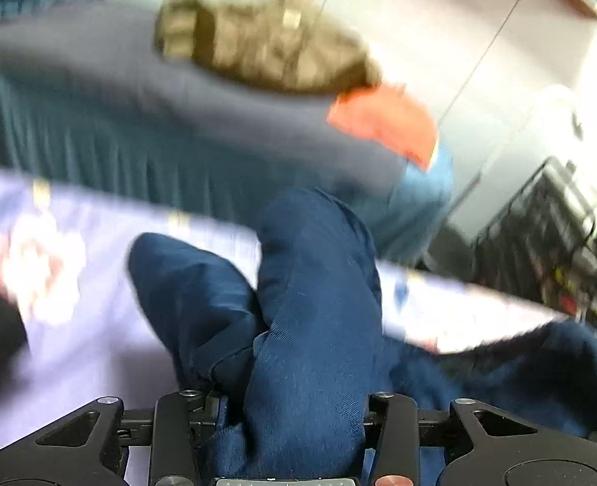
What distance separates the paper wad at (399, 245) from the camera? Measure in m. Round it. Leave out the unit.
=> Not in the image.
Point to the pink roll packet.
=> Not in frame.
